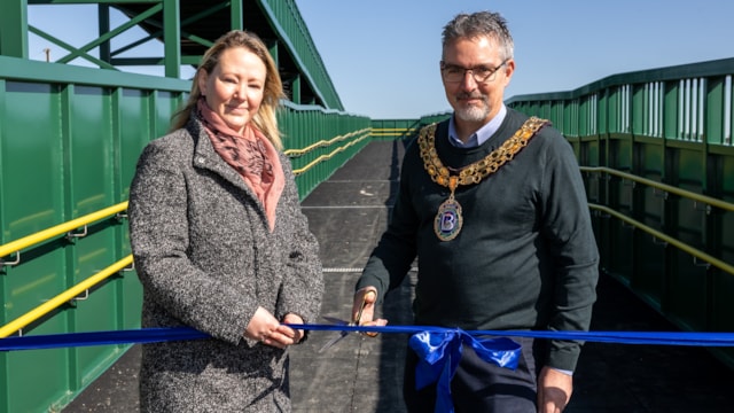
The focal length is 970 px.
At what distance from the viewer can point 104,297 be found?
6.23 m

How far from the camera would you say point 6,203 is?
4645 millimetres

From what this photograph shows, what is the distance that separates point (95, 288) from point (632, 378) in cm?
338

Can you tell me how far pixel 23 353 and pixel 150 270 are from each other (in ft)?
8.35

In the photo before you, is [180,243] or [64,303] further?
[64,303]

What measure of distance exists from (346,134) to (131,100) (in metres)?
25.8

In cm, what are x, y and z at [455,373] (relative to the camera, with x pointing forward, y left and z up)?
(289, -26, -50)

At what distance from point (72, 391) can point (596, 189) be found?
6347 millimetres

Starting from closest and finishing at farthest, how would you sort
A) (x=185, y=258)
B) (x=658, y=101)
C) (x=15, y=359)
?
1. (x=185, y=258)
2. (x=15, y=359)
3. (x=658, y=101)

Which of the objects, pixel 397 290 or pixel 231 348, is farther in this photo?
pixel 397 290

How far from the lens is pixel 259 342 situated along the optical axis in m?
2.85

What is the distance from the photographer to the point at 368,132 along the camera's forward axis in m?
54.4

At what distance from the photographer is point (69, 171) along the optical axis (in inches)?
216

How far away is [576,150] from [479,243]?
8956 mm

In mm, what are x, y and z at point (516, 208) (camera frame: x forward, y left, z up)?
(2787, -429, -5)

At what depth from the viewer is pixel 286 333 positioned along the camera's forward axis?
2854 millimetres

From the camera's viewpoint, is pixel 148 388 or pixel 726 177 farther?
pixel 726 177

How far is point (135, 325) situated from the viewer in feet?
22.8

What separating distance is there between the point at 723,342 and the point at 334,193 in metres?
16.4

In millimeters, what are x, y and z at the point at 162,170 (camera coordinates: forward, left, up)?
(2729, 574, 101)

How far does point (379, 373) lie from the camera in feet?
20.0

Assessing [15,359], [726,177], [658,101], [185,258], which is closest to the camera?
[185,258]

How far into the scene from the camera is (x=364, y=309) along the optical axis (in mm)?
3025
